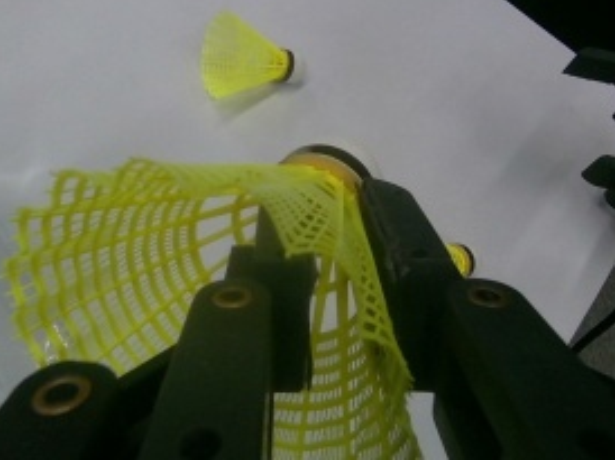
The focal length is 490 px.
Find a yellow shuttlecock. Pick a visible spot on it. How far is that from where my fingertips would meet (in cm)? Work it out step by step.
Where the fingertips would meet: pixel (327, 222), depth ~ 11.4 cm
Yellow shuttlecock: pixel (243, 61), depth ~ 38.5 cm
Forward = object depth - fingertip depth = 38.5 - 11.4 = 27.1 cm
Right of the fingertips ~ -4.3 cm
Down from the fingertips ~ -11.0 cm
Total distance = sqrt(forward**2 + right**2 + down**2) = sqrt(27.1**2 + (-4.3)**2 + (-11.0)**2) = 29.6 cm
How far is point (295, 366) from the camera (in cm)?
8.1
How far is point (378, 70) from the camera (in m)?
0.45
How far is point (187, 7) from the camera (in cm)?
42.8
